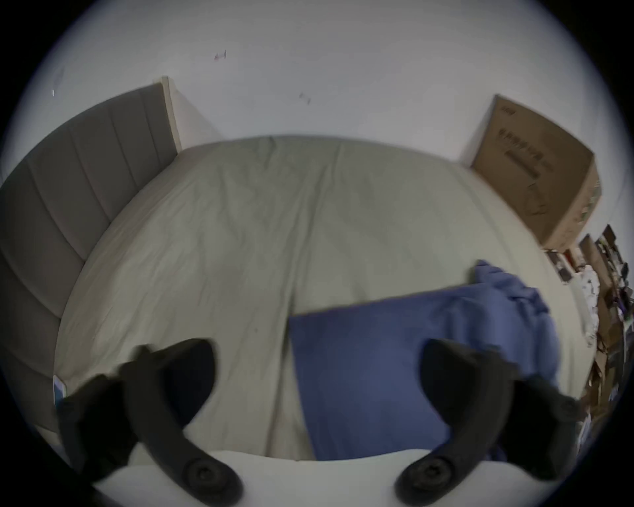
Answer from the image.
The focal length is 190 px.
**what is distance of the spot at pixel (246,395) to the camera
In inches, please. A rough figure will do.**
~6 in

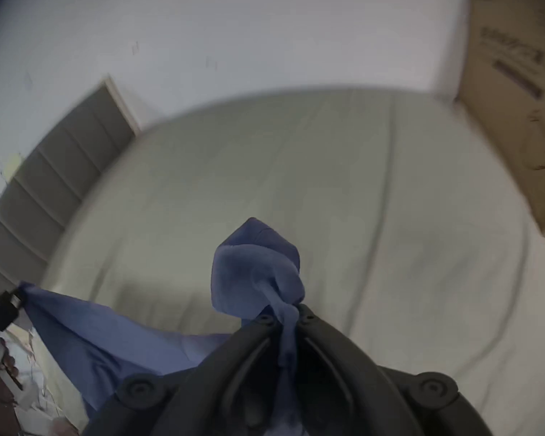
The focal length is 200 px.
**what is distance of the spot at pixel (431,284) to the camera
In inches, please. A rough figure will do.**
~8 in

